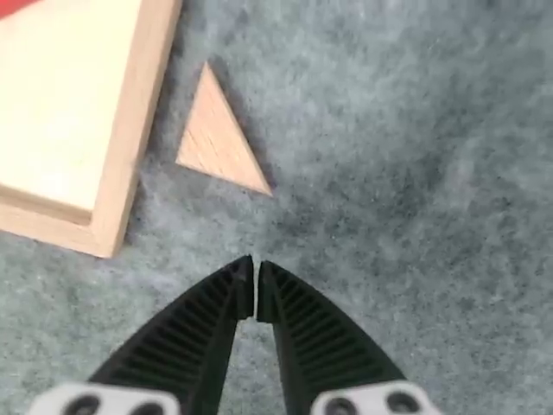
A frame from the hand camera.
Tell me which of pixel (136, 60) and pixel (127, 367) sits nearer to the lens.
pixel (127, 367)
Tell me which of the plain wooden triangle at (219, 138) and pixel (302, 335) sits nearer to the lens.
pixel (302, 335)
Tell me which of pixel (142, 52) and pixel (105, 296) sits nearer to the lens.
pixel (142, 52)
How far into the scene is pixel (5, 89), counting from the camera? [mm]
129 millimeters
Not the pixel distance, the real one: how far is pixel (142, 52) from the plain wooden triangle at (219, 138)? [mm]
35 millimeters
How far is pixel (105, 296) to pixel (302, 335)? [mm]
86 millimeters
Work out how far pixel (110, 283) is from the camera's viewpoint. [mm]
144 millimeters
